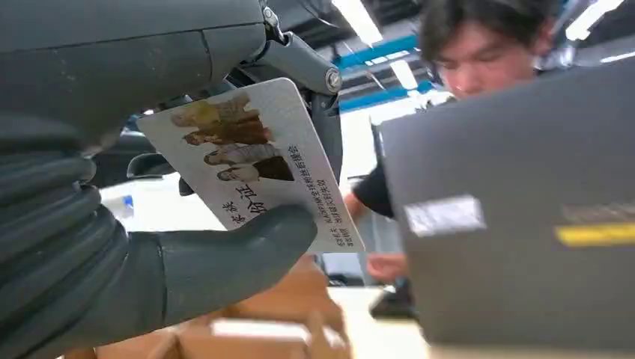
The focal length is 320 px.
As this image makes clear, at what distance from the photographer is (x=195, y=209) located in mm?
621

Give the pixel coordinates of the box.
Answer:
[285, 300]

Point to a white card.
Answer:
[247, 150]

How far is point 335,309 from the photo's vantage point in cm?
20.6
